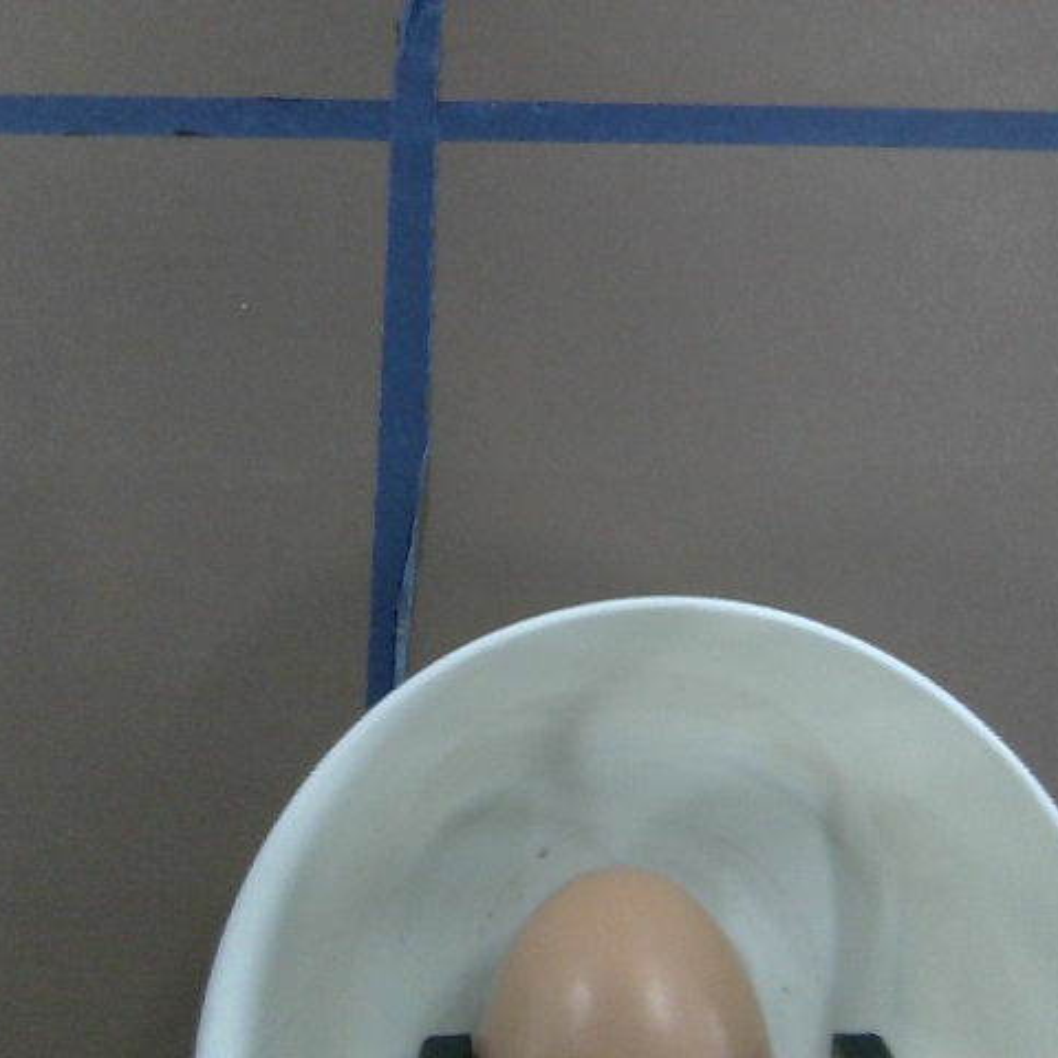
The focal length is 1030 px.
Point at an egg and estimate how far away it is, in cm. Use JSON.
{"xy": [624, 975], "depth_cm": 14.5}
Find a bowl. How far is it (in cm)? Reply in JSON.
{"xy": [384, 882], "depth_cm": 15.9}
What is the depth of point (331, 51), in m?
0.217
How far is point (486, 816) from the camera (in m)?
0.166
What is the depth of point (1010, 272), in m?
0.211
